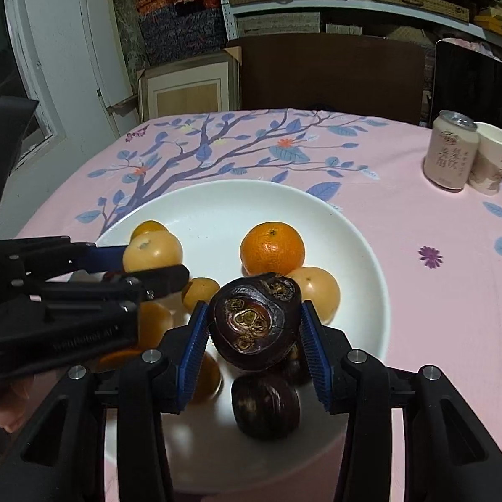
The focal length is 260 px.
How wide should I open the fingers to get around the dark wrinkled fruit at (254,315) (cm)?

I'd say 3.9 cm.

Please compare the white plate at (210,218) and the dark wrinkled fruit at (254,315) and say which is nearer to the camera.

Closer: the dark wrinkled fruit

What's the range from the camera to the yellow fruit at (152,250) (cm)?

The depth is 16.2 cm.

